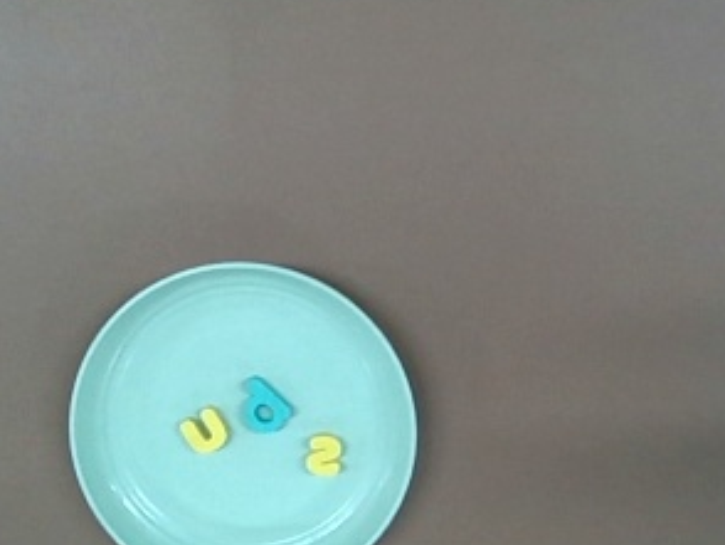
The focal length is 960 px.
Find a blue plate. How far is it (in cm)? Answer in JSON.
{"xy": [240, 519], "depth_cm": 57.3}
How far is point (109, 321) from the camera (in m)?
0.54
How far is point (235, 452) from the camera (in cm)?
56.7
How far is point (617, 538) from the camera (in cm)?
57.7
